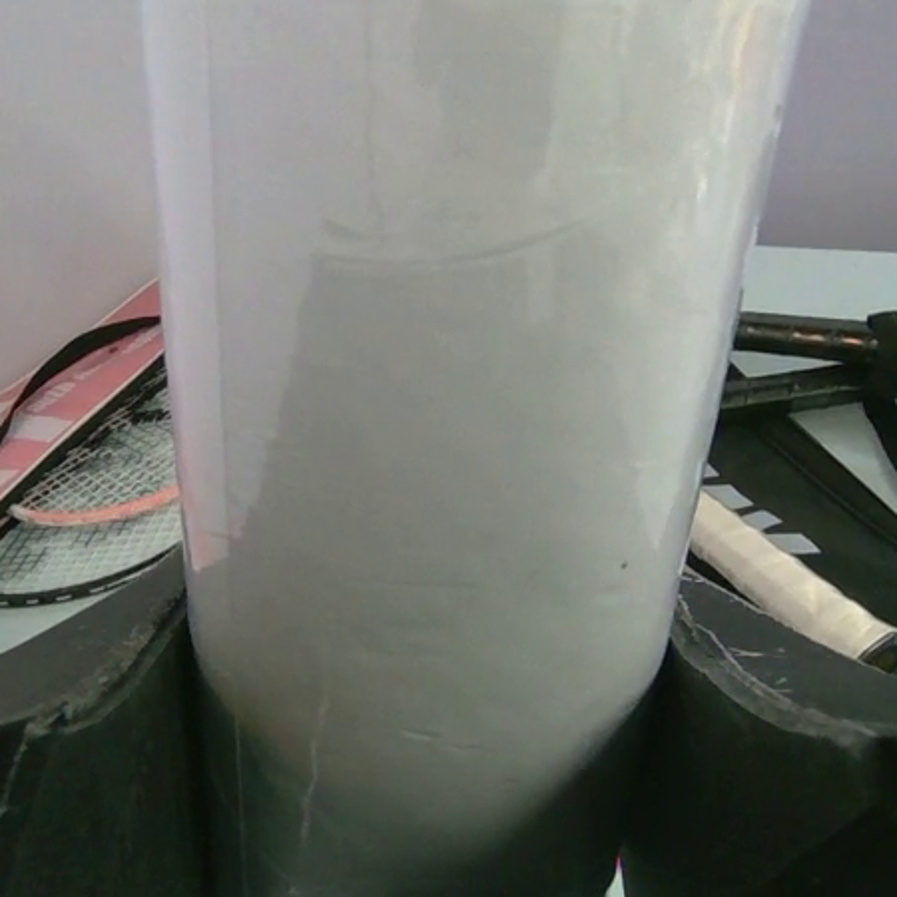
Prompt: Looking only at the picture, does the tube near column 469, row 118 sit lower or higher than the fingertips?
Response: Higher.

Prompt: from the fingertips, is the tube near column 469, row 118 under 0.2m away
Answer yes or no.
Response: Yes.

